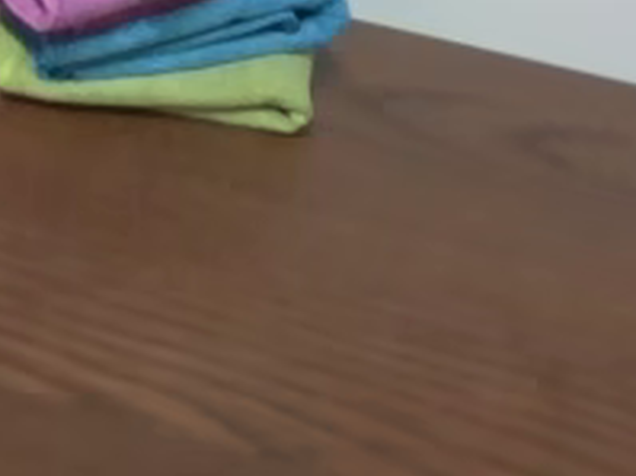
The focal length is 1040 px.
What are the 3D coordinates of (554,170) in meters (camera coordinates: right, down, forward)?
(0.114, -0.034, 0.515)

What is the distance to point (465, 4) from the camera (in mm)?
638

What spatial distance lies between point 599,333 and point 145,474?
0.19 metres

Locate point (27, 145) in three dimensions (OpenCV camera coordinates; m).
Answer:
(-0.127, -0.041, 0.443)

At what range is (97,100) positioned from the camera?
46.9 centimetres

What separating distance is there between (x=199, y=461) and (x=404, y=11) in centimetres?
39.6

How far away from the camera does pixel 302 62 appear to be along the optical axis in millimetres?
500

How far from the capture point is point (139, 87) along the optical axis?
472 millimetres

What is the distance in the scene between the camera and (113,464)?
31.5cm

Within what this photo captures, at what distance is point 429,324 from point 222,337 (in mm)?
81

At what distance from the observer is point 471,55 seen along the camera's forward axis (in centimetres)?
60.9

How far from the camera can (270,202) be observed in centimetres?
44.5

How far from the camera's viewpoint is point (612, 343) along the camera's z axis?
0.41 metres

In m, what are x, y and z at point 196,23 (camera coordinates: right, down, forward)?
(-0.057, -0.099, 0.471)

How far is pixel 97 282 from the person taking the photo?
1.247ft
